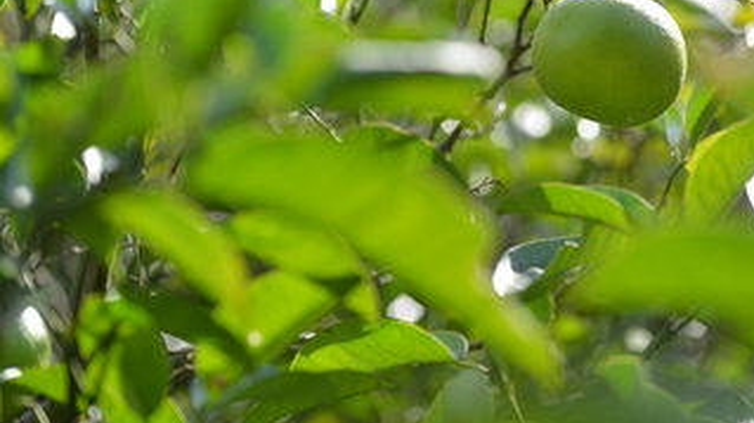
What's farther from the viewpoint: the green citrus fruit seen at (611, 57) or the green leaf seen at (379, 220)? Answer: the green citrus fruit
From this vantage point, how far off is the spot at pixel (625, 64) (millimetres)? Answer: ~851 millimetres
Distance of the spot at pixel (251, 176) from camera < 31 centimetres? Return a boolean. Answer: false
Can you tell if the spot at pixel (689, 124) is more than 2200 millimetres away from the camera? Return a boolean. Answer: false
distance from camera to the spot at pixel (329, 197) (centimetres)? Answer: ~56 centimetres
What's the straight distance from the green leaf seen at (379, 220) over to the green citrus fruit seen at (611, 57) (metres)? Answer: ~0.30 metres
